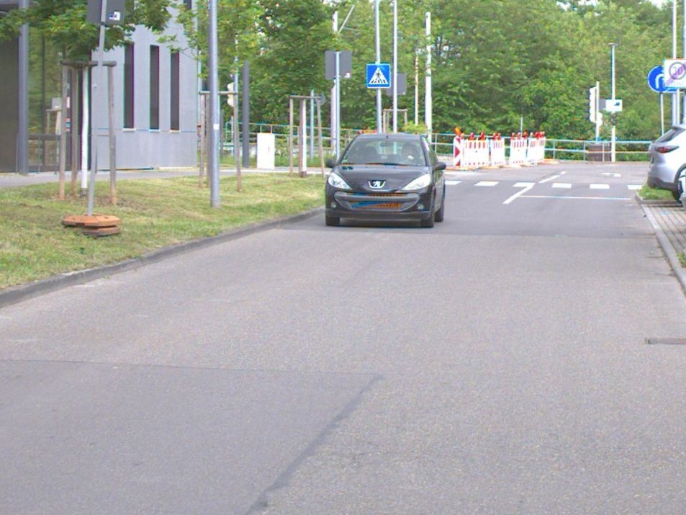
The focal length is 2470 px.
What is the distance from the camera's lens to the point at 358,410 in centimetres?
1366

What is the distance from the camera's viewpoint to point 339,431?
12.6 metres

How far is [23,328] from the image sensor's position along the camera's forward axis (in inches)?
713

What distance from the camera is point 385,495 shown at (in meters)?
10.6

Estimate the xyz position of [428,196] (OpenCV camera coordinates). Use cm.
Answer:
(129, -92, 3732)

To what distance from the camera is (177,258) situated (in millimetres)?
26263

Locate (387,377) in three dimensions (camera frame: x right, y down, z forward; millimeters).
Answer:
(279, 742, 15396)

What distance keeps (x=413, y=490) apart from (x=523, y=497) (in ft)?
1.56

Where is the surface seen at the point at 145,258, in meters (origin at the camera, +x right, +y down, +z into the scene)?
(-2.01, 0.01, 25.29)

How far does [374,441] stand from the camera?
1241 centimetres

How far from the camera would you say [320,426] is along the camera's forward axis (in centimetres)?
1276

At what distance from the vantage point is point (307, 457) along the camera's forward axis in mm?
11642

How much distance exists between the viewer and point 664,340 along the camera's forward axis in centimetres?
1875
